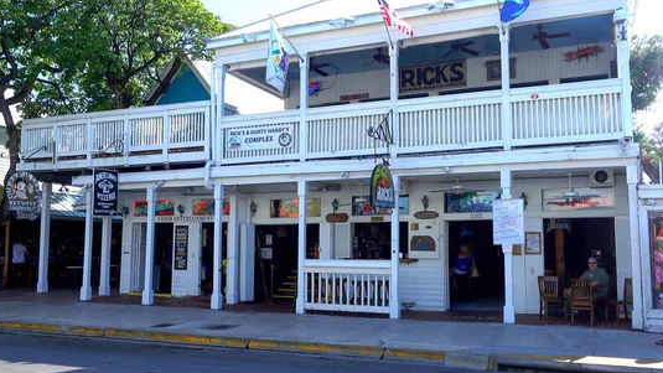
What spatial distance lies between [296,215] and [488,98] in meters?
5.97

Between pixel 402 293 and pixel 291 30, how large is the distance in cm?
646

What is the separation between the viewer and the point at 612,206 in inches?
489

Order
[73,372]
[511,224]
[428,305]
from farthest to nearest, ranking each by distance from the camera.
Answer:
[428,305] > [511,224] > [73,372]

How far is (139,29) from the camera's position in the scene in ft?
60.8

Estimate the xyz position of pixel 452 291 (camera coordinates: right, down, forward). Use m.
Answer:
(3.03, 2.62, 15.25)

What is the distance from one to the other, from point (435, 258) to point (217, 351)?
5.89m

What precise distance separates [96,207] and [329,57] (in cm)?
662

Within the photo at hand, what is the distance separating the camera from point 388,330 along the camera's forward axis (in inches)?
431

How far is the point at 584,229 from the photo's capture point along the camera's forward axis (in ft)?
47.0

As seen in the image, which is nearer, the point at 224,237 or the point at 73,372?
the point at 73,372

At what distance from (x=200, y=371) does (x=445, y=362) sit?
11.4 ft

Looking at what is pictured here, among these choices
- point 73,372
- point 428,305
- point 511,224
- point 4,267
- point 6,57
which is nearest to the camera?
point 73,372

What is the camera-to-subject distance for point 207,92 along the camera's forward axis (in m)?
18.5

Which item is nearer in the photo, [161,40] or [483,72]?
[483,72]

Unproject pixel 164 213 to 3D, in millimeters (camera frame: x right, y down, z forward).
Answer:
(-4769, 777, 17492)

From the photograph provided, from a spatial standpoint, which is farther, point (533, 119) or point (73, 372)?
point (533, 119)

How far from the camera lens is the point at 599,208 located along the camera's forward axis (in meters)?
12.5

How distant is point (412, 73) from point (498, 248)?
203 inches

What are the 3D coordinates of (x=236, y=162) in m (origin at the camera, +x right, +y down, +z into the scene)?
(-2.22, -0.55, 14.25)

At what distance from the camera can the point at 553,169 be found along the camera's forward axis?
37.7ft

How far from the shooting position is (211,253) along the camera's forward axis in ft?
56.3

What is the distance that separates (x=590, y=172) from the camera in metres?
12.4
